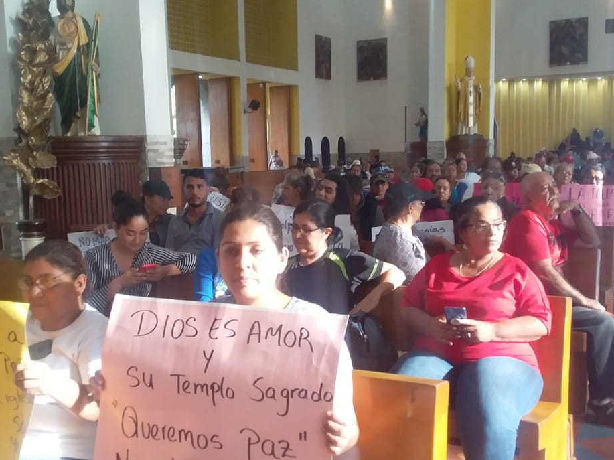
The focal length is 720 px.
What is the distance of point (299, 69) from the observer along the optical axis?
67.3ft

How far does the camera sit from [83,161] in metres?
6.78

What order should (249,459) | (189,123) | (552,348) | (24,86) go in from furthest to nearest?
(189,123), (24,86), (552,348), (249,459)

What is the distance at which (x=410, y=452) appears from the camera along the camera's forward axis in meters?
1.86

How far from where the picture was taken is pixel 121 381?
1.70m

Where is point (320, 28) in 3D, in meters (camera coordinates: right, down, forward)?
(0.39, -5.98, 21.61)

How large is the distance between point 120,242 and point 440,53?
1161 cm

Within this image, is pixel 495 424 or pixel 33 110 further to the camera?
pixel 33 110

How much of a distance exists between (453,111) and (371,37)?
9016 mm

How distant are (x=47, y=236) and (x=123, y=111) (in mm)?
1467

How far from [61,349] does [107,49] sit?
574 cm

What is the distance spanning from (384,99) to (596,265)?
18.7 m

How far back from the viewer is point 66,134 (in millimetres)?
6981

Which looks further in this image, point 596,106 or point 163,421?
point 596,106

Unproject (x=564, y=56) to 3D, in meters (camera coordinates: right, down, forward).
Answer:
(7.41, -5.00, 21.28)

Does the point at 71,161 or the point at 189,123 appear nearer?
the point at 71,161

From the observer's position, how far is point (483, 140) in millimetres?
14743

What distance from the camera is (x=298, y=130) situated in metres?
20.8

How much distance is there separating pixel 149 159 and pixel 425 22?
28.0 feet

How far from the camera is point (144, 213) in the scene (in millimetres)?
3705

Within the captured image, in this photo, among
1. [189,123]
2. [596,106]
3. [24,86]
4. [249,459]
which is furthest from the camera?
[596,106]

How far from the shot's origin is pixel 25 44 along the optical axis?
259 inches

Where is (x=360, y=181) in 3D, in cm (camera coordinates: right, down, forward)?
(49, -45, 670)
